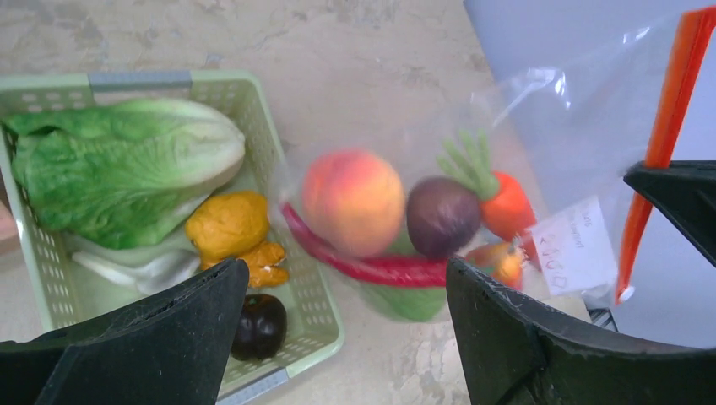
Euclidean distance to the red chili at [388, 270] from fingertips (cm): 12.3
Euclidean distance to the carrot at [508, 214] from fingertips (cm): 16.0
